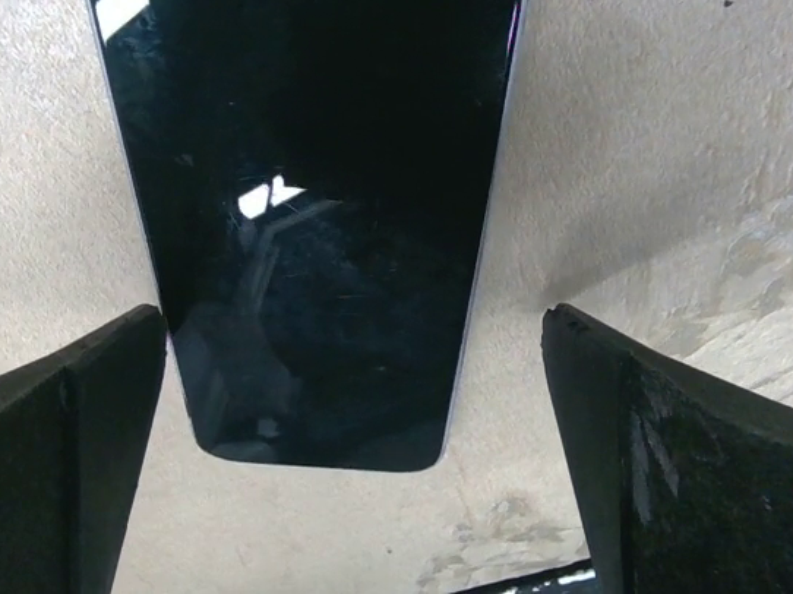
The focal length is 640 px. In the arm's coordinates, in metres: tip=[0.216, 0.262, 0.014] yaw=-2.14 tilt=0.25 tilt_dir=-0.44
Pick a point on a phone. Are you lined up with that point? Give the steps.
Phone: pixel (309, 27)
Where the gripper would land: (354, 318)
Error right in the image ≈ -0.006 m
Error up in the image ≈ 0.069 m
Image right, in the arm's axes = (cos(yaw), sin(yaw)) = (cos(-2.14), sin(-2.14)) = (-0.539, -0.842)
Image up, in the arm's axes = (-sin(yaw), cos(yaw)) = (0.842, -0.539)
Move = error right × image right + error up × image up = -0.006 × (-0.539, -0.842) + 0.069 × (0.842, -0.539) = (0.061, -0.032) m
New position = tip + move = (0.216, 0.262) + (0.061, -0.032) = (0.277, 0.230) m
Length of the move = √(0.061² + (-0.032)²) = 0.069 m
Lined up (within 0.02 m)? 0.069 ≥ 0.02, so no
